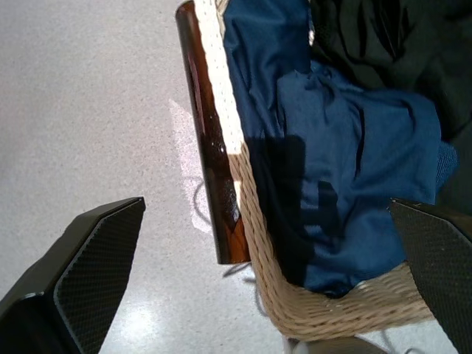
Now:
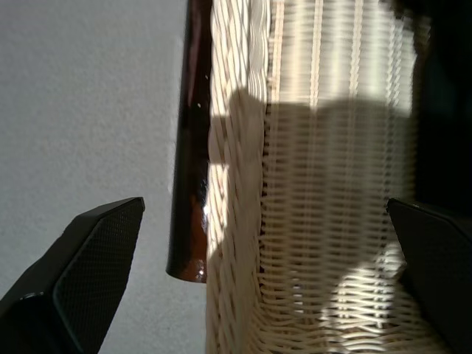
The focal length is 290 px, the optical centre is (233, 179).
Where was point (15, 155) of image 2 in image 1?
[60, 227]
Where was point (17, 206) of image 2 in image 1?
hidden
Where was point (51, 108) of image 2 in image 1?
[82, 182]
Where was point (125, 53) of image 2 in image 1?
[132, 124]
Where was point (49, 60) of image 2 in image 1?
[73, 144]
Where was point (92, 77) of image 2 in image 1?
[110, 149]
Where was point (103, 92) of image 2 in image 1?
[122, 159]
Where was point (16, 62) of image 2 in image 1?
[47, 153]
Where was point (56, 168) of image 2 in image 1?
hidden
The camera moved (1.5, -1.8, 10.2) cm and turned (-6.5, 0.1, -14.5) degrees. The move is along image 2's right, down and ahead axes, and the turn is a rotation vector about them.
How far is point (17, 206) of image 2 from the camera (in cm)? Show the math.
Match in image 1: hidden, so can't triangulate
Depth ≈ 53.2 cm
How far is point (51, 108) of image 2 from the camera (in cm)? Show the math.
Match in image 1: (82, 182)
Lens distortion: small
With the camera's turn undone = (82, 182) rotated by (6.5, -0.1, 14.5) degrees = (88, 111)
Disparity in x = 88 − 51 = 37 px
Pixels from centre = 88 − 233 = -145 px
Depth = (focal length × move right − pixels from centre × move ahead) ÷ disparity = (290 × 1.5 − (-145) × 10.2) ÷ 37 = (435 − (-1479)) ÷ 37 = 1914 ÷ 37 = 51.7 cm
